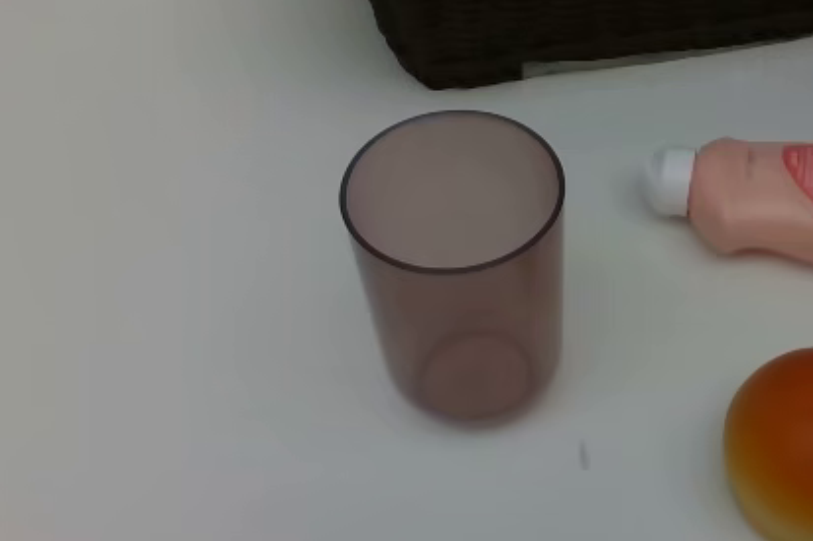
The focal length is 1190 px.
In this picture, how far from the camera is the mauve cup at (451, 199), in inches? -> ~15.4 in
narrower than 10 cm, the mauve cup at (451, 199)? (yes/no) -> yes
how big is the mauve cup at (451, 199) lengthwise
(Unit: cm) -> ~10.6 cm
